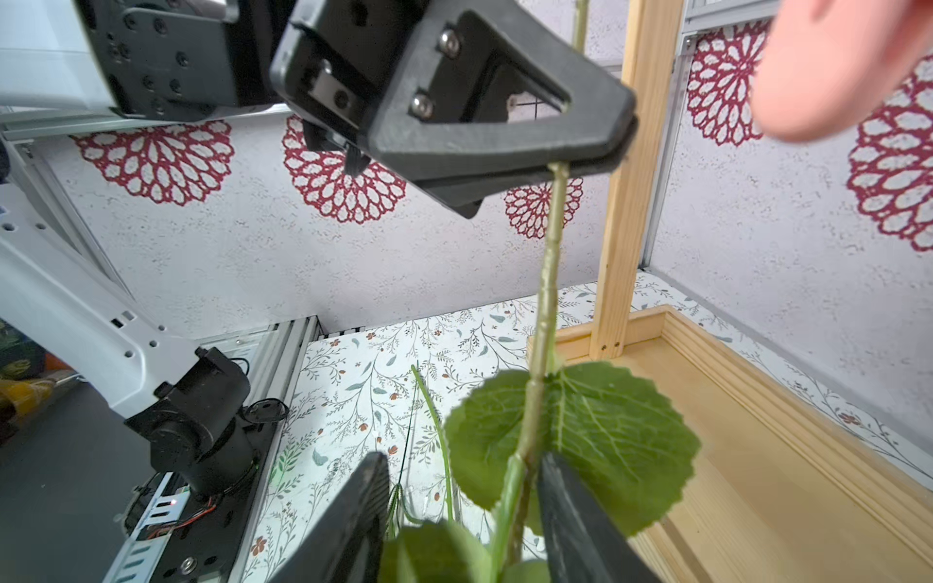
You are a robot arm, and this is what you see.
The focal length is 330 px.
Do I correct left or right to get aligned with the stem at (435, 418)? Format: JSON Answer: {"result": "left"}
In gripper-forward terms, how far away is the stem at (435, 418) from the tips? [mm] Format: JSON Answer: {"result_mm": 248}
